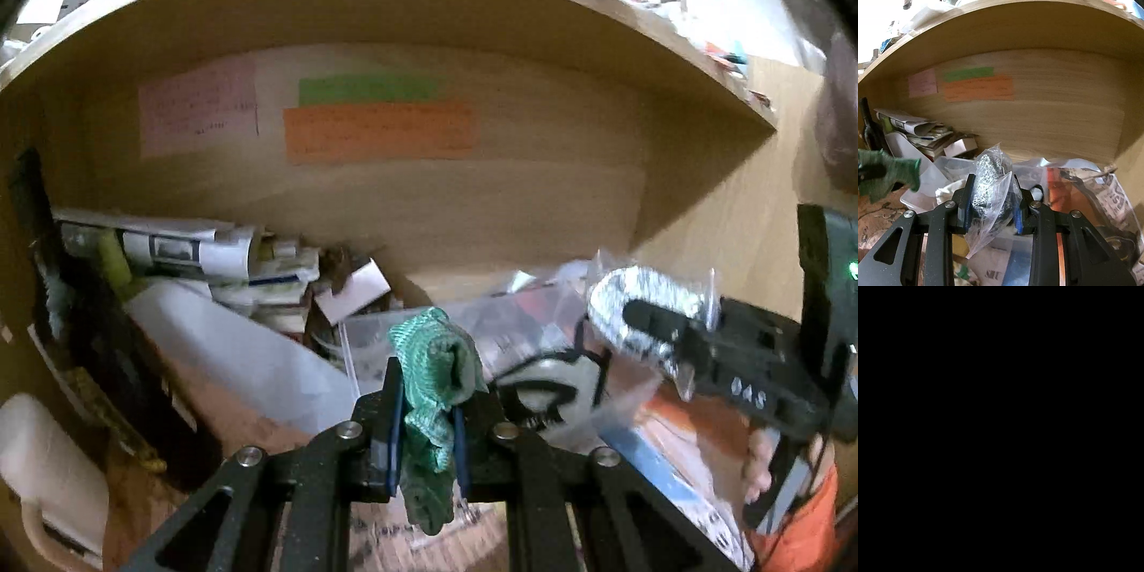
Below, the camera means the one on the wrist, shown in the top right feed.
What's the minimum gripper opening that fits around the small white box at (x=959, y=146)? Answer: 4 centimeters.
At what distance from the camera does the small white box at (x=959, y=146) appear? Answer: 35 centimeters.
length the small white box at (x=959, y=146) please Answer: 10 centimeters.
